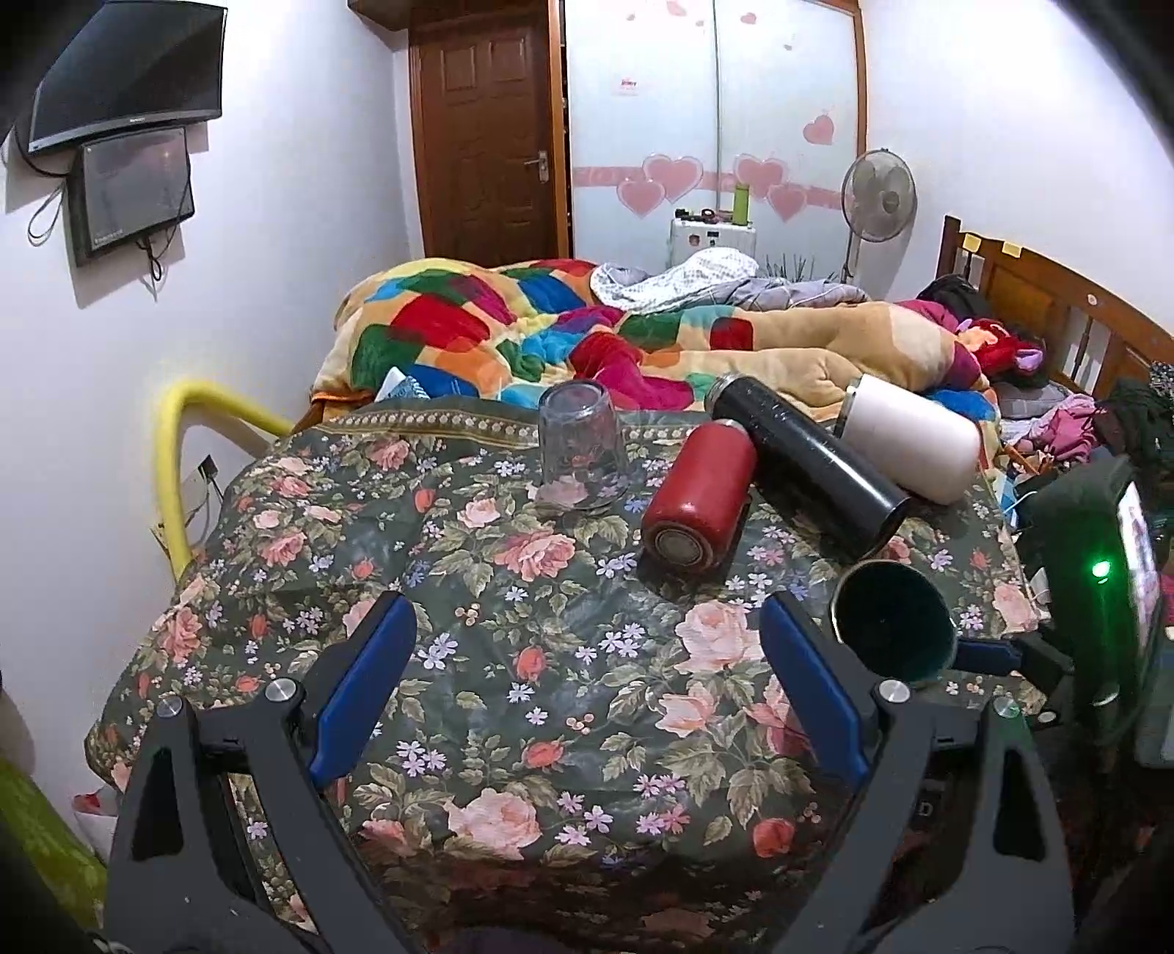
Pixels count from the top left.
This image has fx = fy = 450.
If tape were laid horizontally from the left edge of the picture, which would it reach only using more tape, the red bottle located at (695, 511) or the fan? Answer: The fan
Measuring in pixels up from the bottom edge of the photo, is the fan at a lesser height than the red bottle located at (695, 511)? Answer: No
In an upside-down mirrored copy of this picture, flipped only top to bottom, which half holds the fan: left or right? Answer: Right
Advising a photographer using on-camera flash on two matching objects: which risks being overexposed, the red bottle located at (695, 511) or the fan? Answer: The red bottle
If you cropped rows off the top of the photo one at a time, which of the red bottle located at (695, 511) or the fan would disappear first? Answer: The fan
